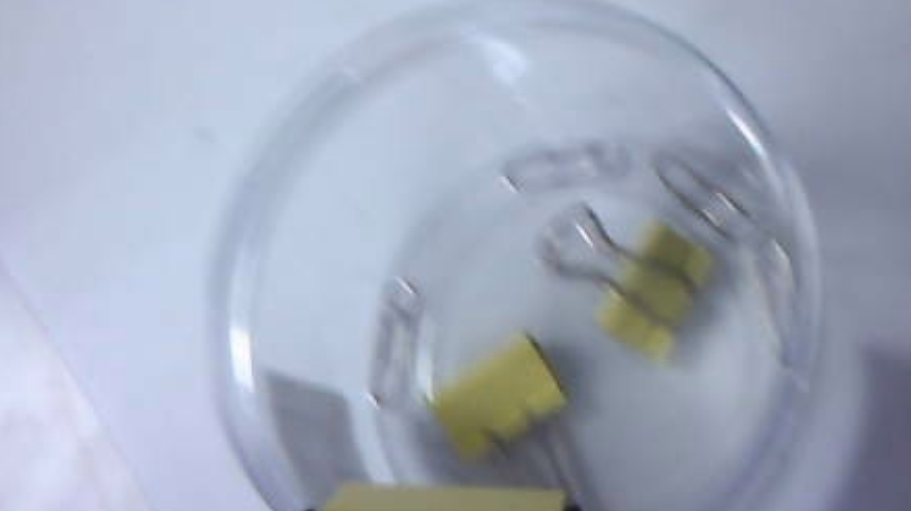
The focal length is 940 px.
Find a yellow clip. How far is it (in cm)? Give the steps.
Pixel: (510, 389)
Opposite edges: (446, 431), (548, 366)
Size in pixels = √((548 − 446)² + (431 − 366)²) = 121 px
Real size ≈ 2.5 cm
Depth = focal length × real size / size in pixels = 940 × 2.5 / 121 = 19.4 cm
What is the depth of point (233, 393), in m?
0.23
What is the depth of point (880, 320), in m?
0.19
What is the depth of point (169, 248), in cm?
24.7
